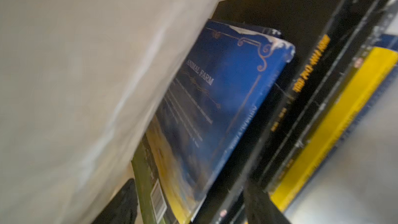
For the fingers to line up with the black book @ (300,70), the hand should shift seven centimetres right.
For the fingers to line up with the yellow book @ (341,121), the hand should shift ten centimetres right.
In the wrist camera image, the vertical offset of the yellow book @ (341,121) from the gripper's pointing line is two centimetres up.
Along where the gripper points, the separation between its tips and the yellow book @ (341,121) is three centimetres.
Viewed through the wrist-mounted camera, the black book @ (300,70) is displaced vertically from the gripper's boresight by five centimetres up.
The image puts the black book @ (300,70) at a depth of eleven centimetres.
